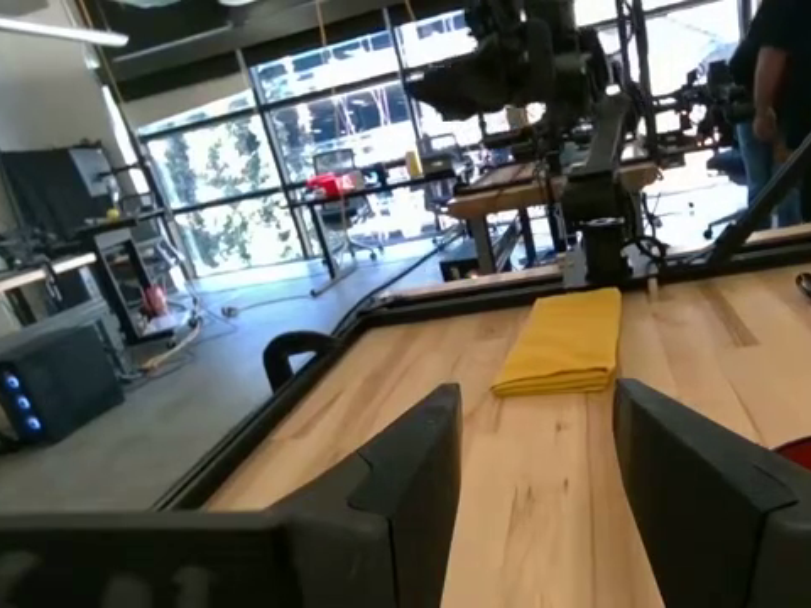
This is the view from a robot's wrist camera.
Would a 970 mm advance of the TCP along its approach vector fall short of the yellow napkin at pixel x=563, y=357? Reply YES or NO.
NO.
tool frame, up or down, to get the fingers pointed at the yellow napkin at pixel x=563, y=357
Down.
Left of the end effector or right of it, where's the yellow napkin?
Right.
